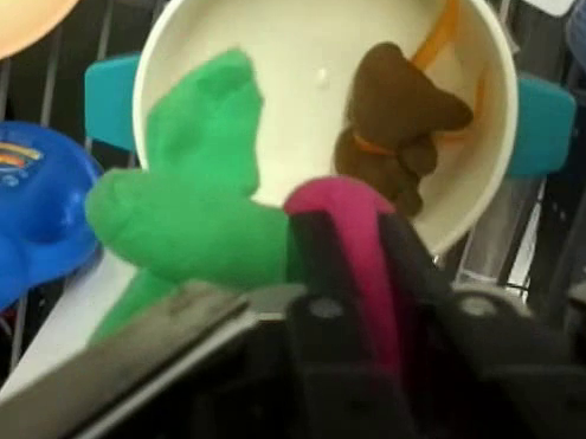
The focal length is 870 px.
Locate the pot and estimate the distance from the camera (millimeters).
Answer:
(308, 1), 319 millimeters

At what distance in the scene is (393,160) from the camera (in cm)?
31.9

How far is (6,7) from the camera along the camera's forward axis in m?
0.315

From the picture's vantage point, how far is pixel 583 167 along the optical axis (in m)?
0.359

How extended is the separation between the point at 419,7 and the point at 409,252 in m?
0.175

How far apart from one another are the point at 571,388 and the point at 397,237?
61mm

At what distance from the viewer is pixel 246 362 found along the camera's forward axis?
0.407ft

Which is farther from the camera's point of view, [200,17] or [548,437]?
[200,17]

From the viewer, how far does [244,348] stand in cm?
12.4

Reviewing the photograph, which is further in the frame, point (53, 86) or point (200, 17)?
point (53, 86)

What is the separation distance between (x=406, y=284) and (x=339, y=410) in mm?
50

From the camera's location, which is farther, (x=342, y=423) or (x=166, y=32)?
(x=166, y=32)

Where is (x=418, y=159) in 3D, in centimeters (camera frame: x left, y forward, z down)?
(-4.4, 31.5, -2.2)

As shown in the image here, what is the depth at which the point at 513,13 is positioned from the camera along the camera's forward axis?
30.7 cm

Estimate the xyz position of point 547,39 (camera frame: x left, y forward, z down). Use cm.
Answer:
(-8.7, 30.6, -6.2)

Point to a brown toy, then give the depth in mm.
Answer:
(391, 107), 315 mm

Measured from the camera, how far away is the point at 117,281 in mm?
318

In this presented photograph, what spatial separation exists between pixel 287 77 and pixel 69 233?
0.102 metres

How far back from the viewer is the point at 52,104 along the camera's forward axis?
360 mm
